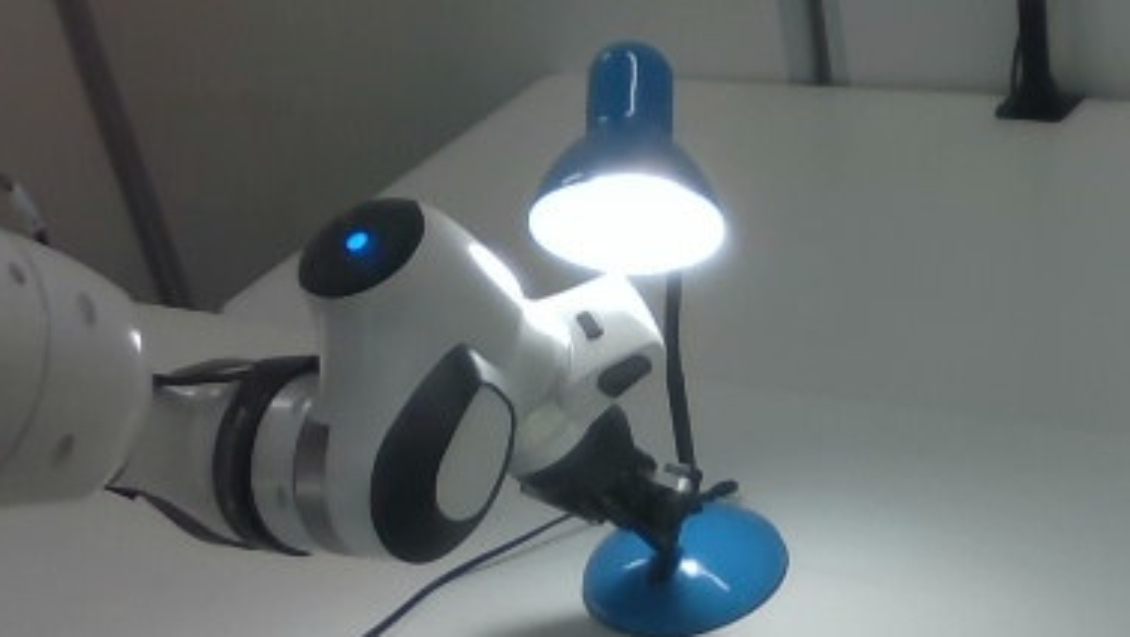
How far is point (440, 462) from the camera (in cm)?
88.8
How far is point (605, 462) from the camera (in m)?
1.06
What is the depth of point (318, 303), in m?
0.89
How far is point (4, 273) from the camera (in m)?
0.67
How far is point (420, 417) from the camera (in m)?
0.89
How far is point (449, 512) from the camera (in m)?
0.90
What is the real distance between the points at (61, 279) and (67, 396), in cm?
4.6
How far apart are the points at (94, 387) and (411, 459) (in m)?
0.21
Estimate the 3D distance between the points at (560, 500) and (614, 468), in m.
0.04
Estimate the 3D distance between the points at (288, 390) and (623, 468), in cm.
21.9
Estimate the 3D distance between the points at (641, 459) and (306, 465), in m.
0.24
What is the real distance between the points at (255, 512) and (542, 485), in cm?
18.5
